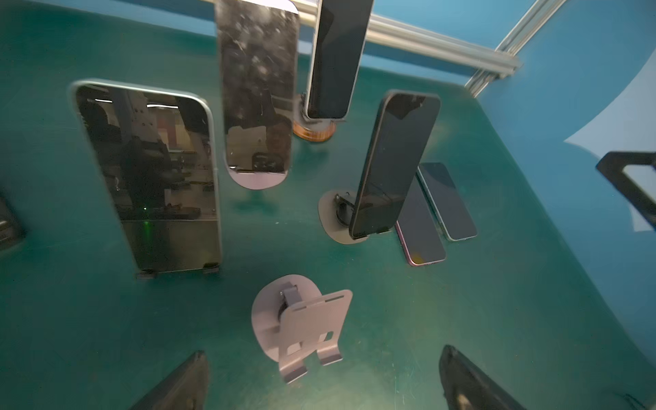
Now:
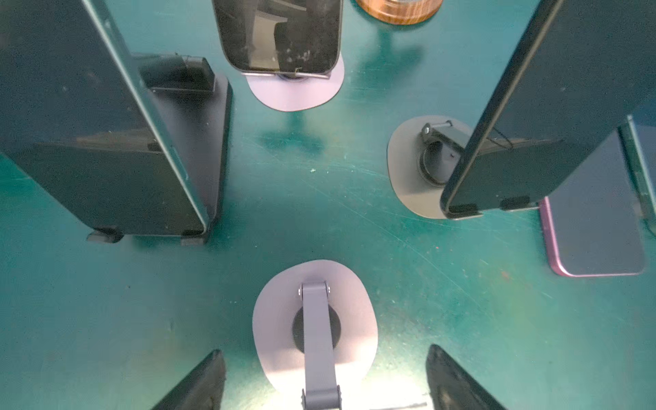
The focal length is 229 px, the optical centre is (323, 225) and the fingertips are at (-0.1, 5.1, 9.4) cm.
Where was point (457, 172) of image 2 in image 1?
[352, 216]
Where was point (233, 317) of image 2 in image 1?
[237, 316]
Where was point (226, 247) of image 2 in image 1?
[228, 273]
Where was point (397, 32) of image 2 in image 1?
[312, 145]
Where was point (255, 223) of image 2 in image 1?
[245, 257]
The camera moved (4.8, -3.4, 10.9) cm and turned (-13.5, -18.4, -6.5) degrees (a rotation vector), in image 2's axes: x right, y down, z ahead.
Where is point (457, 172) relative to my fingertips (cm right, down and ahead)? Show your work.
In image 1: (352, 216)
Lens distortion: small
Corrected for the turn = (352, 216) rotated by (13.5, 18.4, 6.5) degrees = (440, 165)
Parallax in x = 440 − 457 = -17 px
Pixels from centre = 440 − 323 = 117 px
Depth = (focal length × move right − pixels from centre × move ahead) / parallax = (229 × 4.8 − 117 × 10.9) / (-17) = (1099.2 − 1275.3) / (-17) = -176.1 / (-17) = 10.4 cm
Right of the camera ≈ 6.1 cm
Down from the camera ≈ -2.3 cm
From the fingertips = (right, down, depth) − fingertips = (6.1, -2.3, 10.4) − (-0.1, 5.1, 9.4) = (6.2, -7.4, 1.0) cm
If I closed now, would that point be between the fingertips? no
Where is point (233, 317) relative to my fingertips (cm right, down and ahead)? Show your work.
In image 1: (237, 316)
Lens distortion: small
Corrected for the turn = (237, 316) rotated by (13.5, 18.4, 6.5) degrees = (311, 249)
Parallax in x = 311 − 233 = 78 px
Pixels from centre = 311 − 323 = -12 px
Depth = (focal length × move right − pixels from centre × move ahead) / parallax = (229 × 4.8 − (-12) × 10.9) / 78 = (1099.2 − (-130.8)) / 78 = 1230 / 78 = 15.8 cm
Right of the camera ≈ -6.2 cm
Down from the camera ≈ 5.8 cm
From the fingertips = (right, down, depth) − fingertips = (-6.2, 5.8, 15.8) − (-0.1, 5.1, 9.4) = (-6.1, 0.7, 6.4) cm
If I closed now, would that point be between the fingertips? no
